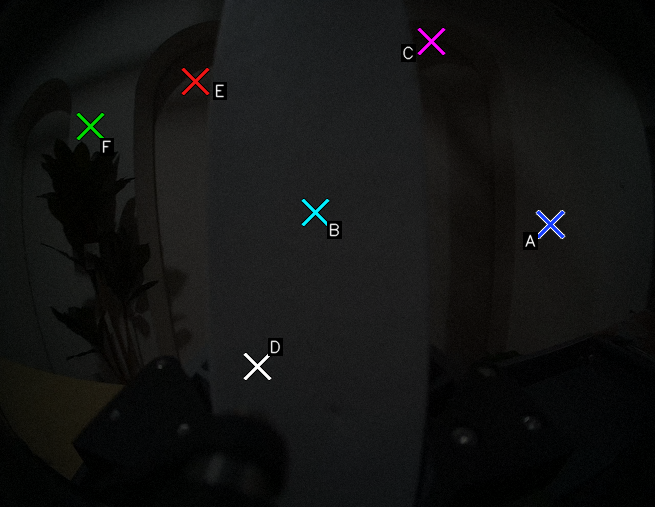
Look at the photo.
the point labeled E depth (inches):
51
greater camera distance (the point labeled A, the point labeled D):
point labeled A
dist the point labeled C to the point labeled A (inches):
54
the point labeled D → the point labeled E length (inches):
70
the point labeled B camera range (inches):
2
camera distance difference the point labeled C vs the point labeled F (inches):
9
